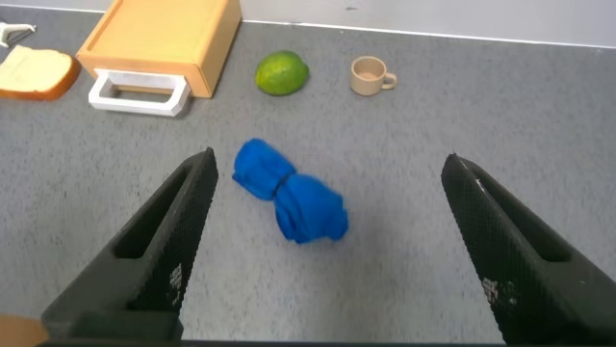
For this image, determine the depth of the white handle. (Unit: millimetres) -> 494 millimetres.
Please tell me how long the white handle is. (Unit: millimetres) -> 151 millimetres.
